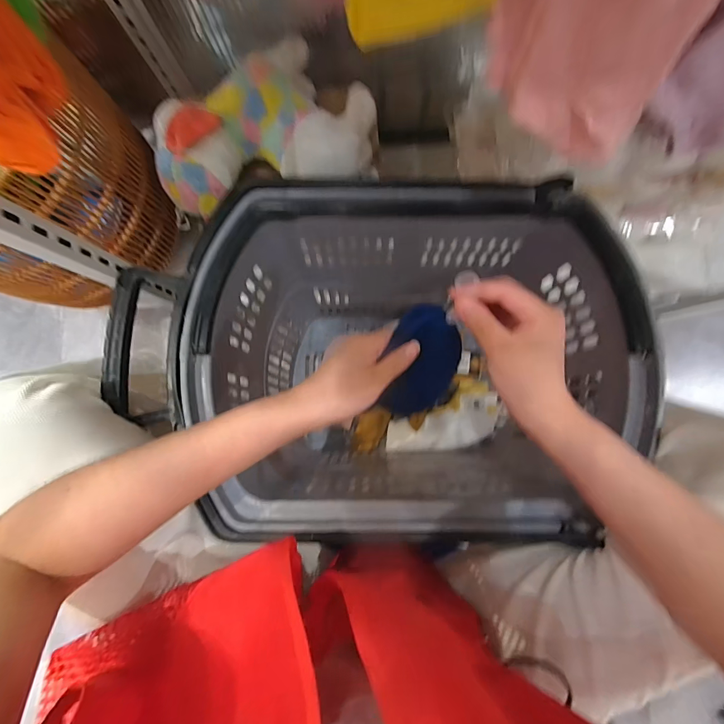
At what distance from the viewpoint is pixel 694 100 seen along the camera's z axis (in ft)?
0.767

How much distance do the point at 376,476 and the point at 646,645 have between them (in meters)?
0.399

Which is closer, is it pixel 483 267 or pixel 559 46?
pixel 559 46

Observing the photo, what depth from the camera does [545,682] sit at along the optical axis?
31.2 centimetres

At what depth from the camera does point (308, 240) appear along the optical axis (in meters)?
0.465

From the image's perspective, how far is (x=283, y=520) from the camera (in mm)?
357

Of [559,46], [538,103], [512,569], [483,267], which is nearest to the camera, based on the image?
[559,46]

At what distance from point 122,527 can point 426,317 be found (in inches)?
10.67

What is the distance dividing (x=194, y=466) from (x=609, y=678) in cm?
36.5

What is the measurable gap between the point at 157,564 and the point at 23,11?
0.387 meters

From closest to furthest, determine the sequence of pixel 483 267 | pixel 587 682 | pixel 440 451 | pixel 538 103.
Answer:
1. pixel 538 103
2. pixel 587 682
3. pixel 483 267
4. pixel 440 451

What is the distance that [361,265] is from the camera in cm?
51.9

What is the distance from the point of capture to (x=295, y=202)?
40.9cm

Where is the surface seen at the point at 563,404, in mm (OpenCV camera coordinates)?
(144, 30, 264)

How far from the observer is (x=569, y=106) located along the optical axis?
240 millimetres

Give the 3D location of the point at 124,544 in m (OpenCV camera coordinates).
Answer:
(-0.167, 0.128, 0.261)

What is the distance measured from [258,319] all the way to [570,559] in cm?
44.3

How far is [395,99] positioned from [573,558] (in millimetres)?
690

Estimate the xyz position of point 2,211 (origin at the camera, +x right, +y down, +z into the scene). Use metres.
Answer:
(-0.262, -0.109, 0.270)

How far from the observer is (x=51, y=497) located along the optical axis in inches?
9.52

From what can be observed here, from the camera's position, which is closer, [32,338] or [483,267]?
[483,267]

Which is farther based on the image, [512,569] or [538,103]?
[512,569]

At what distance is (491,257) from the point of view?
1.644 ft
